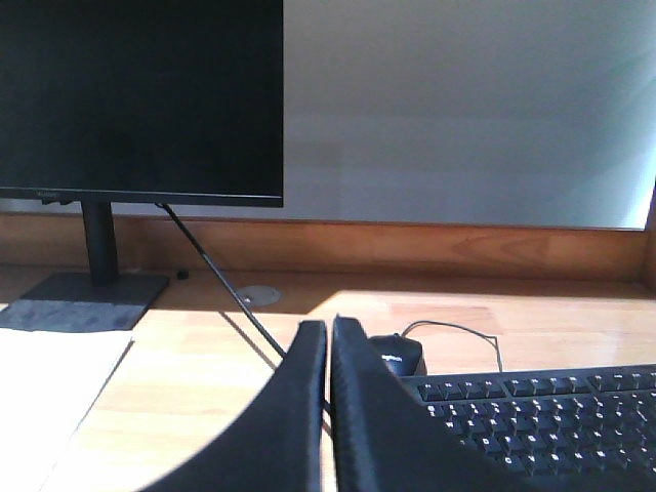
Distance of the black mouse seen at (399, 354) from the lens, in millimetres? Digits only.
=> 531
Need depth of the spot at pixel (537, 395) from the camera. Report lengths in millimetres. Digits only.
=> 479
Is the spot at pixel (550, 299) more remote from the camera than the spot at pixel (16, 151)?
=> Yes
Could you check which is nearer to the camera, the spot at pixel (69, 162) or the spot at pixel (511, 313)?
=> spot at pixel (69, 162)
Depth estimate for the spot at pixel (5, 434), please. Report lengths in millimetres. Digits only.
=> 426
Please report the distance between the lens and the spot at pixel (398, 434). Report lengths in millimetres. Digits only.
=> 72
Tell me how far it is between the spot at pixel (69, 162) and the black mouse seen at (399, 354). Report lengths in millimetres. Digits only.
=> 426
